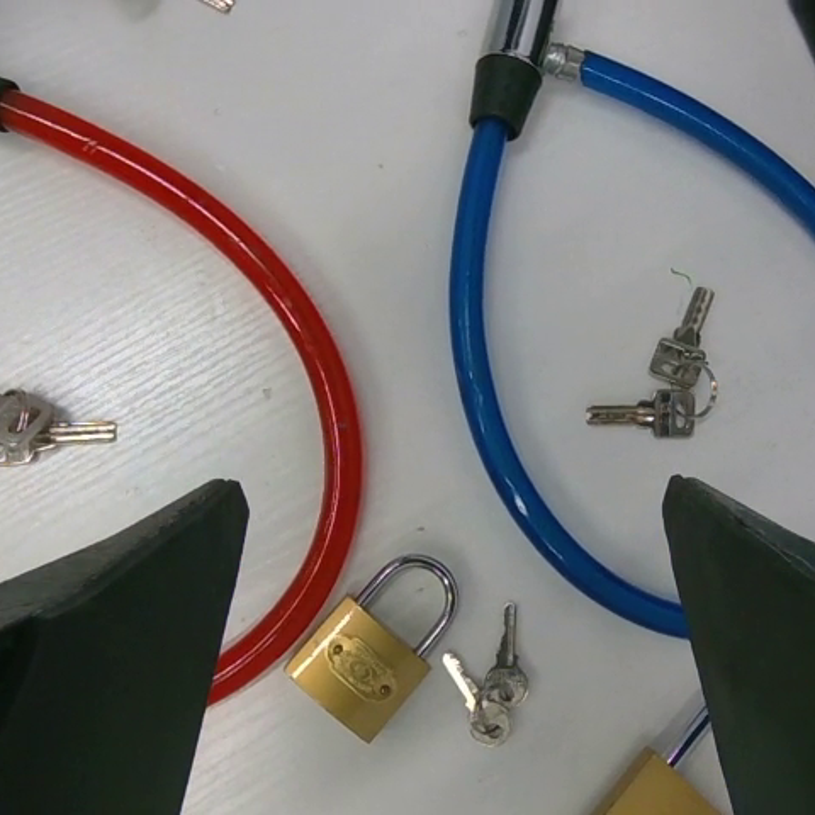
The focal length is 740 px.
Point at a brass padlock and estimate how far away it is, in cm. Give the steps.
Location: (357, 669)
Edges: (325, 707), (445, 568)
Apparent size = √((445 − 325)² + (707 − 568)²) = 184 px
Real size ≈ 5.7 cm
Depth = focal length × real size / apparent size = 740 × 5.7 / 184 = 22.9 cm
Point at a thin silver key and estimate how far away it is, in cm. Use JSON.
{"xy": [488, 712], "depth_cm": 24.5}
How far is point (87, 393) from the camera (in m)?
0.240
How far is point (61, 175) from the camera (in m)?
0.246
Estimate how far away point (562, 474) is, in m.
0.262
